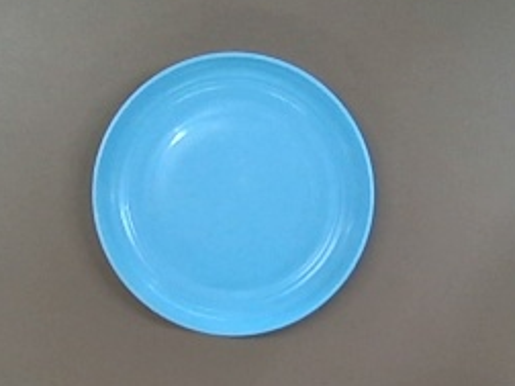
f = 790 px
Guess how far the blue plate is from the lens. around 57.3 centimeters
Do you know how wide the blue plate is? around 19.9 centimeters
